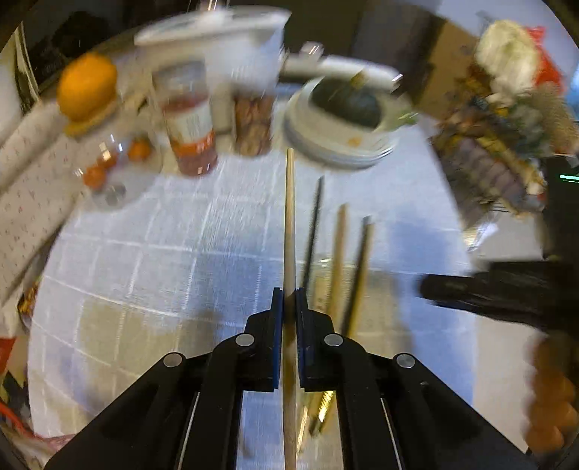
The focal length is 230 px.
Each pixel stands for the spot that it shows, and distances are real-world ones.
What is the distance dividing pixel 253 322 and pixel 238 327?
0.127 metres

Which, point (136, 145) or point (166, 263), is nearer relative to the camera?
point (166, 263)

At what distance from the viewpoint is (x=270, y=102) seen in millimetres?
249

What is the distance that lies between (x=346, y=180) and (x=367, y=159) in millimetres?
41

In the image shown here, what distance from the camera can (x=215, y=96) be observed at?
0.232 metres

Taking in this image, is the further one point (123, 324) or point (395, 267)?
point (395, 267)

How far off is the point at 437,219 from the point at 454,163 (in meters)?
0.256

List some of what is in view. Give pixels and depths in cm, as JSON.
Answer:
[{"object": "pale wooden chopstick", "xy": [289, 218], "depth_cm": 14.9}, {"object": "tabletop", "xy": [159, 256], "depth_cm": 22.7}]

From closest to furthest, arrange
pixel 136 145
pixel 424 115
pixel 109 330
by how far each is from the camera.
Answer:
pixel 109 330 → pixel 136 145 → pixel 424 115

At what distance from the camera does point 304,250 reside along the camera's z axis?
0.815 ft

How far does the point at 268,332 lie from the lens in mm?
84

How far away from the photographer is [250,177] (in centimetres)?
29.0

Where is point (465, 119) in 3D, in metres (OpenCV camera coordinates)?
(0.391, -0.260, 0.355)

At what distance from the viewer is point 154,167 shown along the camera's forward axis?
0.286m

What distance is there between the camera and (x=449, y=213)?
0.303 meters

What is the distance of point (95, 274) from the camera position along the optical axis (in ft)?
0.666

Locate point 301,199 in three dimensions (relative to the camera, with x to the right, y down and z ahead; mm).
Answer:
(15, -43, 281)

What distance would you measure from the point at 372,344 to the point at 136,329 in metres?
0.244
